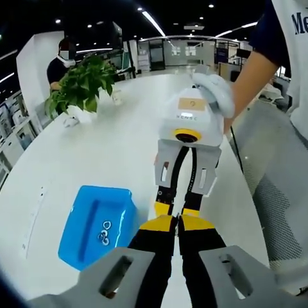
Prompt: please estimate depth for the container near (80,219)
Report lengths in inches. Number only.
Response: 8.9

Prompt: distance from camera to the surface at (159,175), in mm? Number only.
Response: 180

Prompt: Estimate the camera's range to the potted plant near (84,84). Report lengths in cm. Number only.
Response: 44.2

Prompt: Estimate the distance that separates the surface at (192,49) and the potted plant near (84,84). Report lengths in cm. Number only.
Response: 604.7

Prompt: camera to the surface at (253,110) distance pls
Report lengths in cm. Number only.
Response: 28.3

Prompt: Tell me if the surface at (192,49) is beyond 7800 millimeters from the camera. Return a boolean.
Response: false

